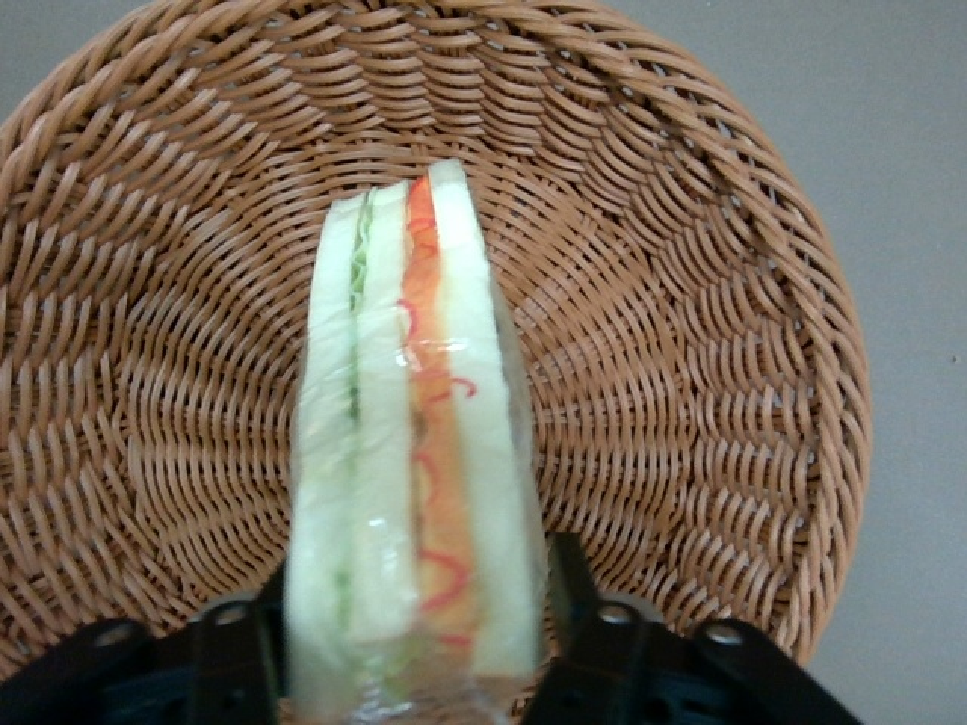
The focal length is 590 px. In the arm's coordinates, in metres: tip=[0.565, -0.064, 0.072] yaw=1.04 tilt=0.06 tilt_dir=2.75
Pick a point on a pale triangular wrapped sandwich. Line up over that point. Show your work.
Pale triangular wrapped sandwich: at (417, 452)
Going straight down, the gripper lands at: (444, 557)
Error right in the picture ≈ -0.003 m
Error up in the picture ≈ 0.038 m
Picture right, in the arm's axes = (cos(yaw), sin(yaw)) = (cos(1.04), sin(1.04)) = (0.506, 0.862)
Picture up, in the arm's axes = (-sin(yaw), cos(yaw)) = (-0.862, 0.506)
Move = error right · picture right + error up · picture up = -0.003 · (0.506, 0.862) + 0.038 · (-0.862, 0.506) = (-0.034, 0.017) m
Target = tip + move = (0.565, -0.064) + (-0.034, 0.017) = (0.531, -0.047) m
Length of the move = √((-0.034)² + 0.017²) = 0.038 m
Already lined up (within 0.02 m)? 0.038 ≥ 0.02, so no
